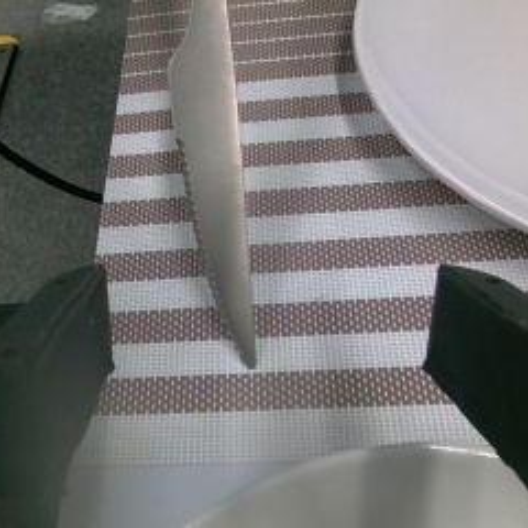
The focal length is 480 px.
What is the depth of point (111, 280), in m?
0.169
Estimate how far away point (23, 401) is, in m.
0.064
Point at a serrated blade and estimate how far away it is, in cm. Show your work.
Position in the image: (201, 73)
Edges: (188, 186), (243, 182)
Apparent span = √((243 − 188)² + (186 − 182)²) = 55 px
Real span ≈ 1.7 cm
Distance = focal length × real span ÷ apparent span = 480 × 1.7 ÷ 55 = 14.8 cm
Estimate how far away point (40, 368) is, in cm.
6.7
